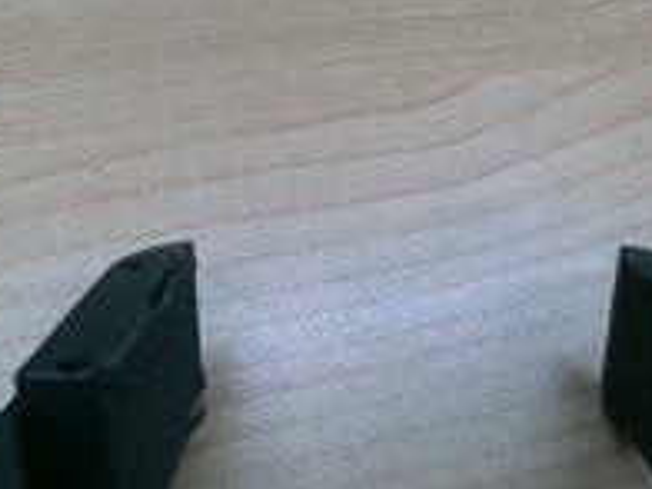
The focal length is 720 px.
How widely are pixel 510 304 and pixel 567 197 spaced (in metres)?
0.024

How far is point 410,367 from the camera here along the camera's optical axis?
10.9cm

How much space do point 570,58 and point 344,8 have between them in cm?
4.6

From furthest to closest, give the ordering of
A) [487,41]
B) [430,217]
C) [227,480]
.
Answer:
1. [487,41]
2. [430,217]
3. [227,480]

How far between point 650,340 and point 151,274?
2.28 inches

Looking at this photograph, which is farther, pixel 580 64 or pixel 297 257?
pixel 580 64

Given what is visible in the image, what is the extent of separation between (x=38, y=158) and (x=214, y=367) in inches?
2.07

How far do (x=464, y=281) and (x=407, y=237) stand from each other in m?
0.012

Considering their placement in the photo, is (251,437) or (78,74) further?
(78,74)

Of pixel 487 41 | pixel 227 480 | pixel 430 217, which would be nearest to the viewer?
pixel 227 480

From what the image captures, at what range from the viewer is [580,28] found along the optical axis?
0.146 m

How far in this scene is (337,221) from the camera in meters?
0.123

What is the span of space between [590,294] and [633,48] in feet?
0.190

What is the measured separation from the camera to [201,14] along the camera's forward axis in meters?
0.148

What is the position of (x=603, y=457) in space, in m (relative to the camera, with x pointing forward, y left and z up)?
(0.102, -0.040, -0.031)

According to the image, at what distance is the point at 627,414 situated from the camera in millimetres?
97

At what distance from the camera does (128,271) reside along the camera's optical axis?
0.280 feet

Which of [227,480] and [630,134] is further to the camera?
[630,134]

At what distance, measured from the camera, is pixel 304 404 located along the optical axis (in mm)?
107

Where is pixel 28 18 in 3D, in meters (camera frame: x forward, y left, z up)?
(0.148, 0.060, 0.046)

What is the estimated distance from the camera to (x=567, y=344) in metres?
0.111

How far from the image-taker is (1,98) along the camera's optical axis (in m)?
0.137

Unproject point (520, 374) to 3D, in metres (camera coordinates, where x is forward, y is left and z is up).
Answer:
(0.109, -0.030, -0.020)
